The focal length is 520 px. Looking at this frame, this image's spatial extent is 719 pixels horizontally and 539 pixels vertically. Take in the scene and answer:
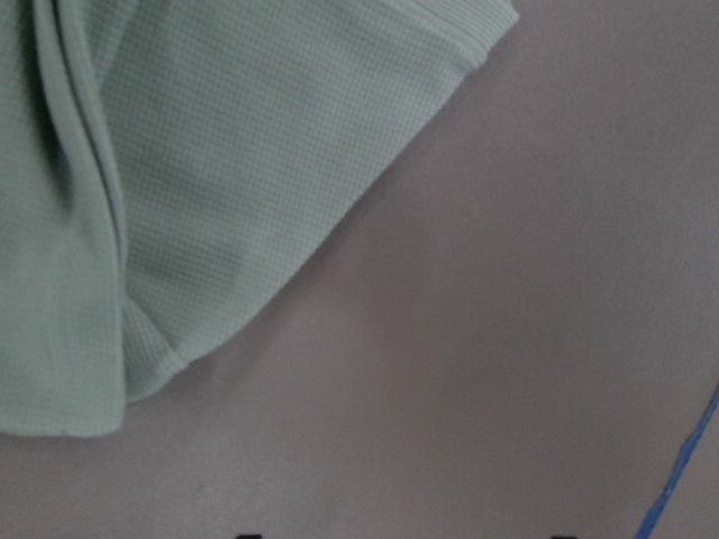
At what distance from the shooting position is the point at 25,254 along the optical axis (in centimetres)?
16.1

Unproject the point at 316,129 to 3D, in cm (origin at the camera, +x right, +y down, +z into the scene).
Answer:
(-1.5, -4.8, 18.0)

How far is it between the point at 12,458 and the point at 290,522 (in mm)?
104

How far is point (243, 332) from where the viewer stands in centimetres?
18.8

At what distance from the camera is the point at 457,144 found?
0.20 m

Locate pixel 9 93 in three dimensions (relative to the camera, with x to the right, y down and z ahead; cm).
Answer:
(-10.1, -5.0, 14.8)

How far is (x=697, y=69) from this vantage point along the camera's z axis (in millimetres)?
222

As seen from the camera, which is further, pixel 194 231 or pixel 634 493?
pixel 634 493

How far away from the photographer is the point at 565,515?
25.5 cm

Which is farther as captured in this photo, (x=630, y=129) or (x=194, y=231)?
(x=630, y=129)

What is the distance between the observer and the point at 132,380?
0.585 feet

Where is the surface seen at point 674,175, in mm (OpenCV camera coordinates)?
(140, -41, 231)

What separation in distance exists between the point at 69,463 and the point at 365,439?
0.11 m

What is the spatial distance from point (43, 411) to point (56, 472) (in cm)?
2.8

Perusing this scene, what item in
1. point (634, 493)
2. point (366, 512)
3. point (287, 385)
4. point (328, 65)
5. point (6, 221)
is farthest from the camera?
point (634, 493)

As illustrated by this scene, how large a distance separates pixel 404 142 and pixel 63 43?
111 millimetres

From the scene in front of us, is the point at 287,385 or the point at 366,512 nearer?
the point at 287,385

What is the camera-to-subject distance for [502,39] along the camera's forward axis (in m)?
0.19

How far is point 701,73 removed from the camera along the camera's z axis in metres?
0.22

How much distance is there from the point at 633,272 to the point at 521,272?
5.9 centimetres

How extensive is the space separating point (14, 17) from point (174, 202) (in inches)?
2.62

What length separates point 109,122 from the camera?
0.530 feet

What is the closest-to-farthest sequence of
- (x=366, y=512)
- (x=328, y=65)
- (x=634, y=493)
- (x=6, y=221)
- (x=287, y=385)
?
(x=6, y=221), (x=328, y=65), (x=287, y=385), (x=366, y=512), (x=634, y=493)
